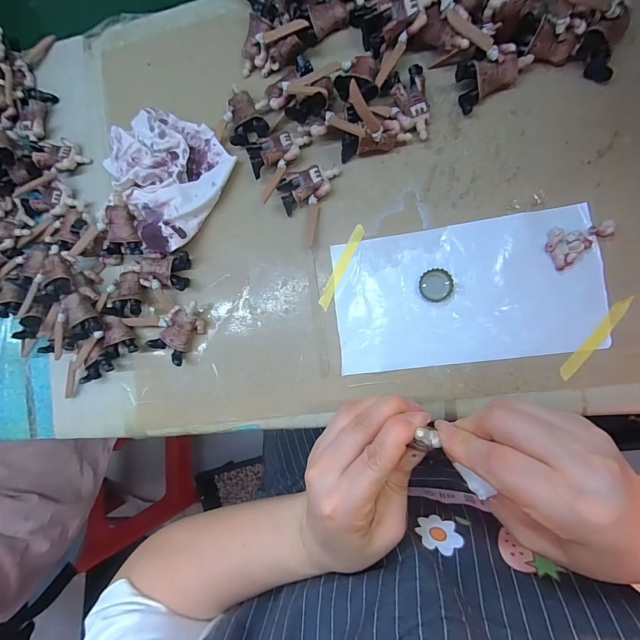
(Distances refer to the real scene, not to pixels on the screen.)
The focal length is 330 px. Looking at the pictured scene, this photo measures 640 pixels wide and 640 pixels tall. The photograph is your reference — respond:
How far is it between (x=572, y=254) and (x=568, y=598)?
24.2 centimetres

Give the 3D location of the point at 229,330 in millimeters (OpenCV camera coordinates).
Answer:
(-89, 10, 329)

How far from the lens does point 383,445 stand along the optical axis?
19.3 centimetres

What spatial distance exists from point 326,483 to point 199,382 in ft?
0.609

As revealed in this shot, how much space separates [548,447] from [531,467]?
1.4cm

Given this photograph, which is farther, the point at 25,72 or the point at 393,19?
the point at 25,72

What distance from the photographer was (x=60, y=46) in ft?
1.207

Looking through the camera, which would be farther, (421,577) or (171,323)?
(171,323)

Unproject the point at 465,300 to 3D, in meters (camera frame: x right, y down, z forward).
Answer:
(0.127, -0.017, 0.292)

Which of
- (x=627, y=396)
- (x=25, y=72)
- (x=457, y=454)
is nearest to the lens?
(x=457, y=454)

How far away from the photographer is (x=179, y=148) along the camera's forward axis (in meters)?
0.321

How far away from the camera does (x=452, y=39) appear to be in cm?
27.5

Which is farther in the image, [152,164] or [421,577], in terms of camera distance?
[152,164]

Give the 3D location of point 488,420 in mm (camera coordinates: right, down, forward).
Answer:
(91, 54, 181)

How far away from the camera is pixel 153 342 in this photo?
32.2 cm

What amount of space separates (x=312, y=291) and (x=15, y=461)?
0.592 meters

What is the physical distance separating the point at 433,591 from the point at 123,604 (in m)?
0.236

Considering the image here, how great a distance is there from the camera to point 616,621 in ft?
0.640

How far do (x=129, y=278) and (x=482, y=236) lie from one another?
334 mm

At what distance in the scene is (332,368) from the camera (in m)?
0.311

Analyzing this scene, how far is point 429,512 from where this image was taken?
278 mm

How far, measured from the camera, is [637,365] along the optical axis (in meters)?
0.272

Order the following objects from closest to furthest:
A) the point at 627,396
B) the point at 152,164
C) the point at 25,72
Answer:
the point at 627,396 < the point at 152,164 < the point at 25,72
